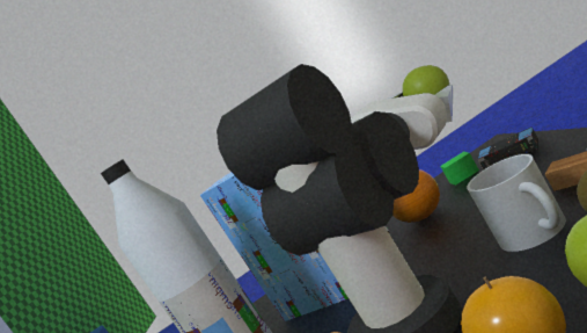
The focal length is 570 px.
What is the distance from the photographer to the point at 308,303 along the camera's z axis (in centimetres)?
78.0

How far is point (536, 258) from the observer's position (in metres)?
0.578

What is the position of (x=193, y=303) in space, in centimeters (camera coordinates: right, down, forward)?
(-11.0, 15.0, 61.5)

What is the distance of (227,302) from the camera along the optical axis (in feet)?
2.063

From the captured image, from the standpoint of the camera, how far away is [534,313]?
404 mm

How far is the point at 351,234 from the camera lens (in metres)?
0.526

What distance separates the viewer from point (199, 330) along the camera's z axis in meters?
0.621

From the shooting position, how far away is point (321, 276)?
0.756 m

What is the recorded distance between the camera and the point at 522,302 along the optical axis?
0.409 m

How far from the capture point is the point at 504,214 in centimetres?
60.3
